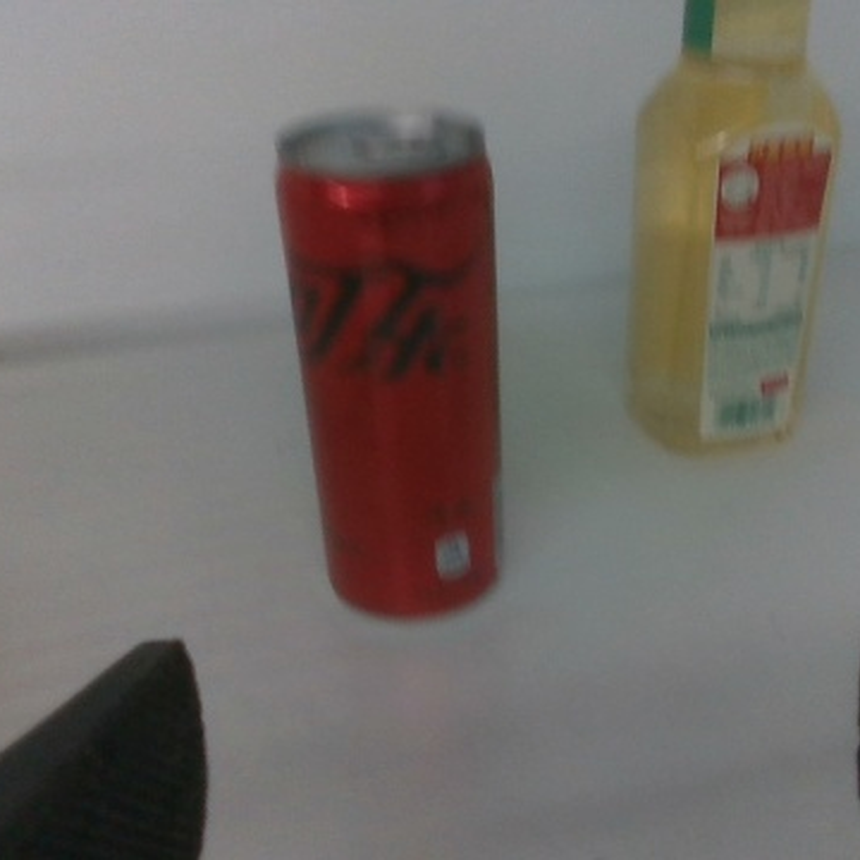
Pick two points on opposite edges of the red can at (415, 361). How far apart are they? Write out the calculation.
Physical size ≈ 5.4 cm
Edge pixels: (301, 374), (495, 353)
Size in the image = √((495 − 301)² + (374 − 353)²) = 195 px
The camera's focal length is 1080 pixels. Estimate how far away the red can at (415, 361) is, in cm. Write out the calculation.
Distance = focal length × physical size / size in the image = 1080 × 5.4 / 195 = 29.9 cm
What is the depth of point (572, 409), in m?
0.472
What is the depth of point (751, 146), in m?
0.360
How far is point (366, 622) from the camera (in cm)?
35.1
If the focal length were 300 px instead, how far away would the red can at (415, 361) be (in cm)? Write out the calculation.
Distance = focal length × physical size / size in the image = 300 × 5.4 / 195 = 8.3 cm
